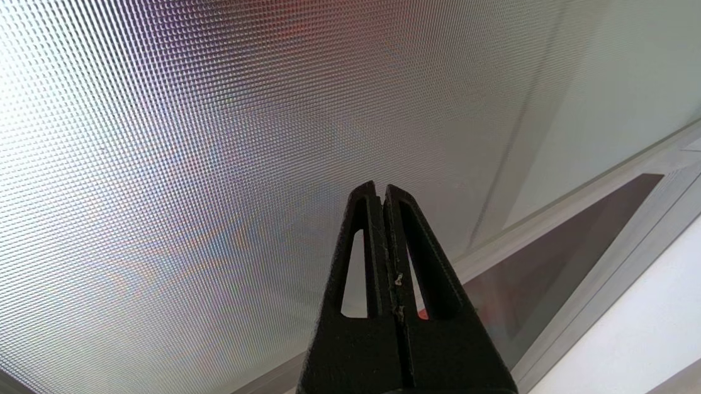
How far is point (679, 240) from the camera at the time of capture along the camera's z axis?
542mm

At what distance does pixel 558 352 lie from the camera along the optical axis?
2.670 ft

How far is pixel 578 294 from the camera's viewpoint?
25.43 inches

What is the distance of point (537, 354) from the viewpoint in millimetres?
821

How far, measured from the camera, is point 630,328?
64.2 cm

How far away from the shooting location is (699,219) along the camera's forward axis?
510 millimetres

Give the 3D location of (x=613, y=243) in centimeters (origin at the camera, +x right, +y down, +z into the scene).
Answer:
(35.4, 6.2, 54.7)

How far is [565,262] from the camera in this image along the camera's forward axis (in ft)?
1.915

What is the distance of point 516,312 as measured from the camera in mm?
694

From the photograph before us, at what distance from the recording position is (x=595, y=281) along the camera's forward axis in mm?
615
